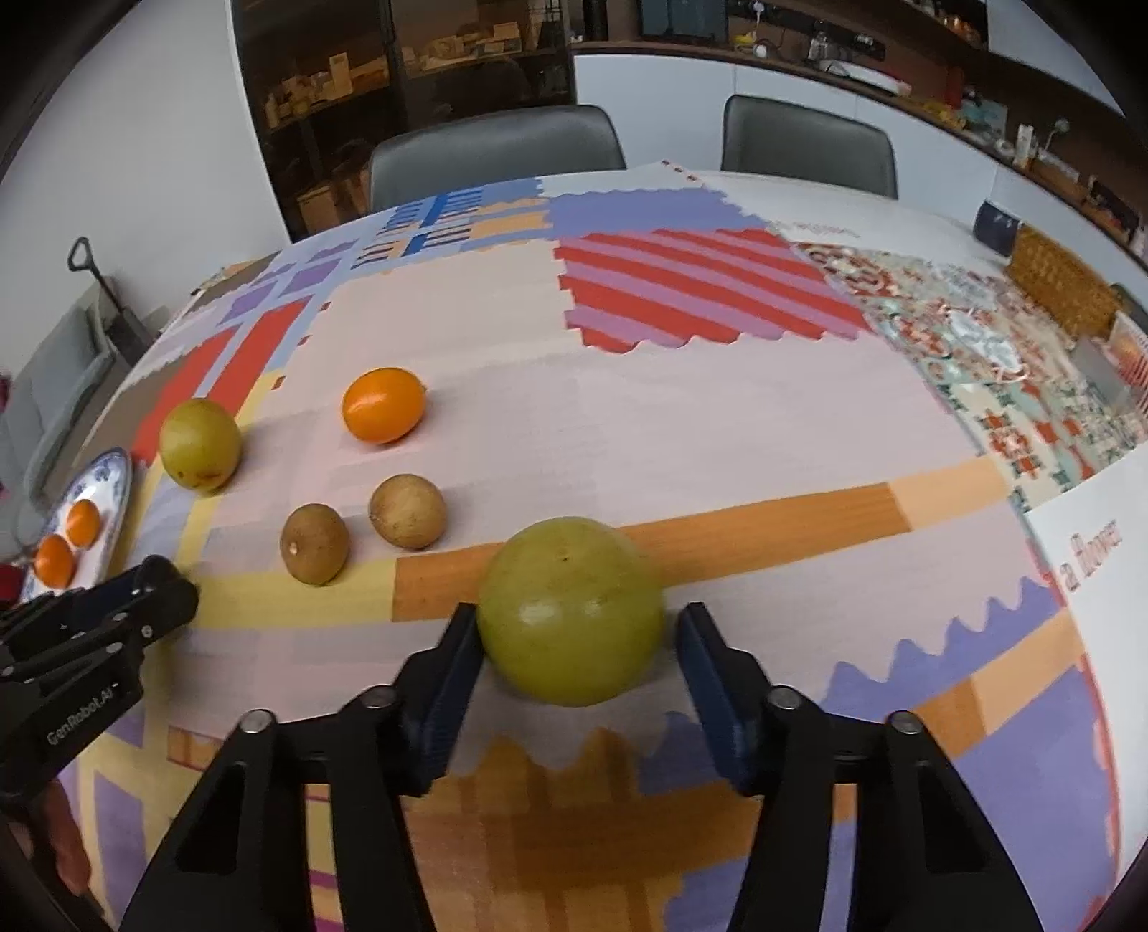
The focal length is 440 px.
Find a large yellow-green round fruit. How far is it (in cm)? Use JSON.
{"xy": [567, 600], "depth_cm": 9.5}
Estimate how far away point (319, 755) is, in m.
0.06
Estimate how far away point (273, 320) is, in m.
0.29
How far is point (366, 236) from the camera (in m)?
0.39
